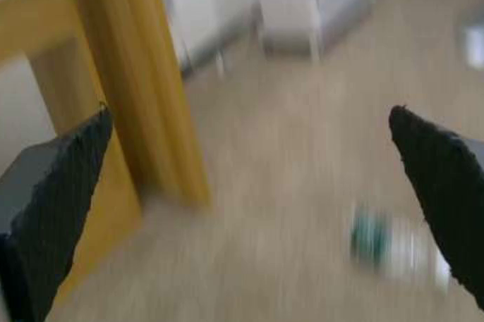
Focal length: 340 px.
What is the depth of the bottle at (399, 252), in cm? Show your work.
Physical span ≈ 10.0 cm
Opposite edges: (392, 277), (409, 221)
Span in the image = √((409 - 392)² + (277 - 221)²) = 59 px
Depth = focal length × physical span / span in the image = 340 × 10.0 / 59 = 57.6 cm
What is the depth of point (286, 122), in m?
1.013
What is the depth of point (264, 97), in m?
1.178
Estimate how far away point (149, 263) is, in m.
0.738
